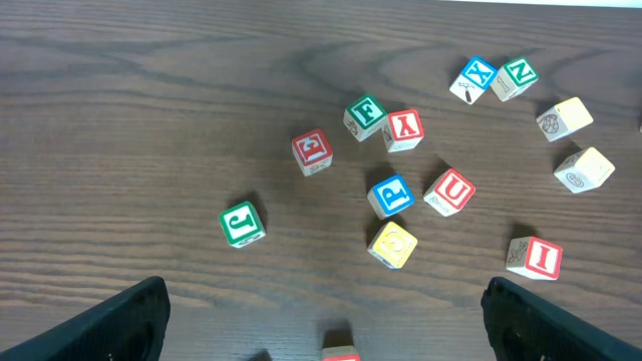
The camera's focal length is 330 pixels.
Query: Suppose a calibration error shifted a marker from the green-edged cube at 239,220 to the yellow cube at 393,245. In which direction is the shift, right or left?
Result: Right.
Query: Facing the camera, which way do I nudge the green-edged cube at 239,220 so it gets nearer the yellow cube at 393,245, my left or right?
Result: Left.
